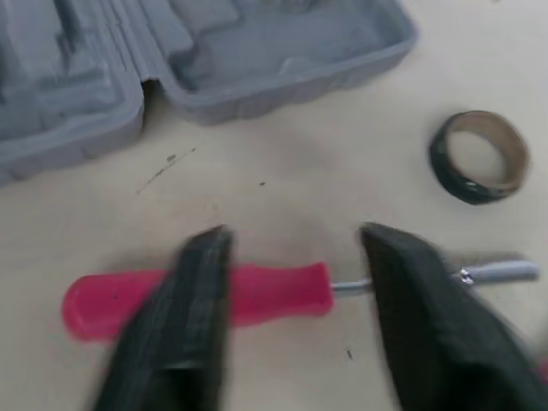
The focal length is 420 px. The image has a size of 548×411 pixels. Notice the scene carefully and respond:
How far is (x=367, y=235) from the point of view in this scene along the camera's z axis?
0.092 meters

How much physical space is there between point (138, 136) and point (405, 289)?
128 millimetres

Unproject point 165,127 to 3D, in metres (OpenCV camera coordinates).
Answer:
(-0.045, -0.032, 0.172)

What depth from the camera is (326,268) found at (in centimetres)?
14.2

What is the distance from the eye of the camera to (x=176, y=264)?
0.249 ft

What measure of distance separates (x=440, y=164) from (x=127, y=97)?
0.132m

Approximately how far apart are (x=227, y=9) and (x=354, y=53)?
6.3 cm

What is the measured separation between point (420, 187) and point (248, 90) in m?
0.082

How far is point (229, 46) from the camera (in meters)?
0.192

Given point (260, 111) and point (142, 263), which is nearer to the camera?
point (142, 263)

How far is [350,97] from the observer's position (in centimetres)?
19.6

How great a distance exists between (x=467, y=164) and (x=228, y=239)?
140mm

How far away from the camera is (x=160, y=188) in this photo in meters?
0.161

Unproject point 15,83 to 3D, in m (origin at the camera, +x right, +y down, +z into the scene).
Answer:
(-0.101, -0.048, 0.160)

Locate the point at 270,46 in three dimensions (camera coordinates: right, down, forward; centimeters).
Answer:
(-0.2, -7.4, 19.6)

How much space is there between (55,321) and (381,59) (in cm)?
16.7

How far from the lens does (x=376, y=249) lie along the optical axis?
0.283ft

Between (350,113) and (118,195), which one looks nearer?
(118,195)

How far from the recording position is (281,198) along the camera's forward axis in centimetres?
16.8

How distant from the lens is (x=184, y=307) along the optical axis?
65 millimetres

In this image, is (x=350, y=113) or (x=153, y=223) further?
(x=350, y=113)
